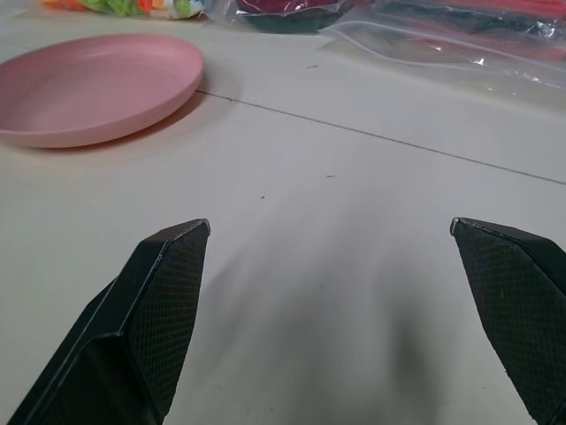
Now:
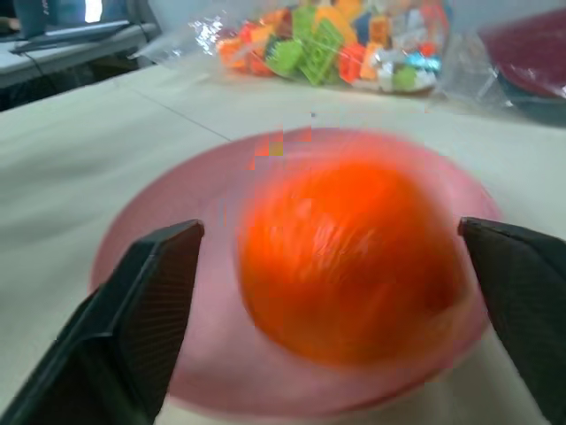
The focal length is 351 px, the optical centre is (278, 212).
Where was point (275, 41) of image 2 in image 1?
out of view
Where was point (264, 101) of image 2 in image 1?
[81, 29]
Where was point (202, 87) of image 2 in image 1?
[19, 20]
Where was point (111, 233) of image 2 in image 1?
out of view
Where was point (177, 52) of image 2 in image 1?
out of view
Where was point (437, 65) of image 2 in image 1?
out of view
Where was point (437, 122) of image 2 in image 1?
[204, 34]
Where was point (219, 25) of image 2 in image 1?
out of view
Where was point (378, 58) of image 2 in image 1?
out of view
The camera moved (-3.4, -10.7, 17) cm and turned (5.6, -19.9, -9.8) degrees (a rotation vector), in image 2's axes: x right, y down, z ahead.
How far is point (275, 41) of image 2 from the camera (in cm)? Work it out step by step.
Match in image 1: out of view, so can't triangulate
Depth ≈ 42.8 cm
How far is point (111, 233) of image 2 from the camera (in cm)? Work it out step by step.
Match in image 1: out of view, so can't triangulate
Depth ≈ 17.6 cm
